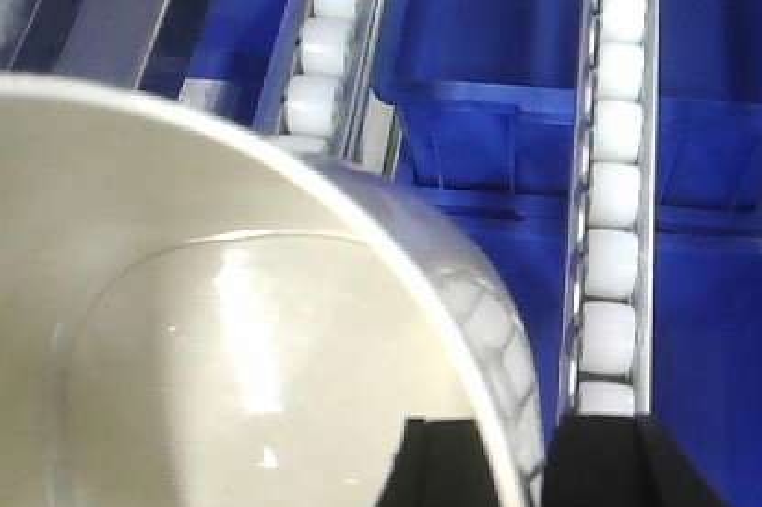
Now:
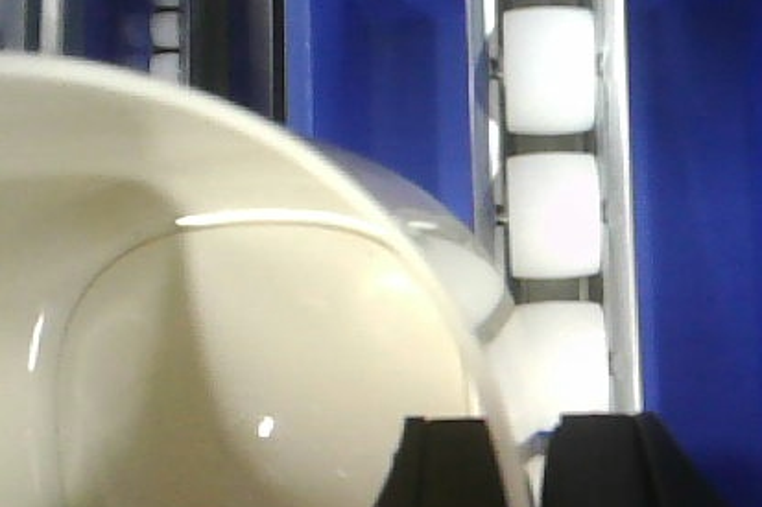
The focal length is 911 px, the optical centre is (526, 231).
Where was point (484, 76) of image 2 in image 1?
[570, 336]
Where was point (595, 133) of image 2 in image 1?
[630, 374]
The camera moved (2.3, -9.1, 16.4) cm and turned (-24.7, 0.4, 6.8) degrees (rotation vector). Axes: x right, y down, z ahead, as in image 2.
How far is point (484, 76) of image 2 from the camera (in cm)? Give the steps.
Match in image 1: (570, 336)
Lens distortion: small
Without the rotation = (570, 336) rotated by (24.7, -0.4, -6.8) degrees = (554, -72)
Disparity in y = -72 - 76 = -148 px
Pixels from centre = -72 - 231 = -303 px
Depth = (focal length * move down - pixels from centre * move ahead) / disparity = (911 * (-9.1) - (-303) * 16.4) / (-148) = (-8290.1 - (-4969.2)) / (-148) = -3320.9 / (-148) = 22.4 cm
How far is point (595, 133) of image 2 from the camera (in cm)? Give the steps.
Match in image 1: (630, 374)
Lens distortion: small
Without the rotation = (630, 374) rotated by (24.7, -0.4, -6.8) degrees = (619, -39)
Disparity in y = -39 - 133 = -172 px
Pixels from centre = -39 - 231 = -270 px
Depth = (focal length * move down - pixels from centre * move ahead) / disparity = (911 * (-9.1) - (-270) * 16.4) / (-172) = (-8290.1 - (-4428)) / (-172) = -3862.1 / (-172) = 22.5 cm
